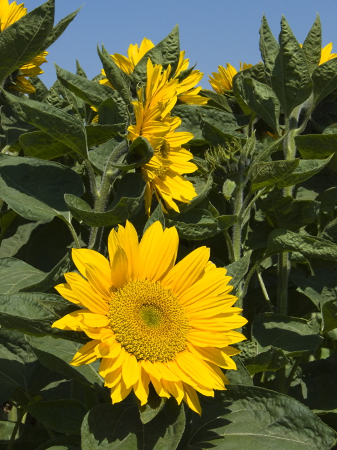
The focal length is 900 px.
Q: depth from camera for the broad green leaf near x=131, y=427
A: About 91.4 cm from the camera.
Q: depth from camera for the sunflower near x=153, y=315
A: About 93.3 cm from the camera.
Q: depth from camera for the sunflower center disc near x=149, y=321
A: About 92.8 cm from the camera.
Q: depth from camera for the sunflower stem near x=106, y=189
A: About 103.5 cm from the camera.
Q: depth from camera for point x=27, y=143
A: About 107.5 cm from the camera.
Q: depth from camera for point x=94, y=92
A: About 112.5 cm from the camera.
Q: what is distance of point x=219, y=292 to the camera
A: 94.1 cm from the camera.
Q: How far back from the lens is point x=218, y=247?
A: 123.2 cm from the camera.
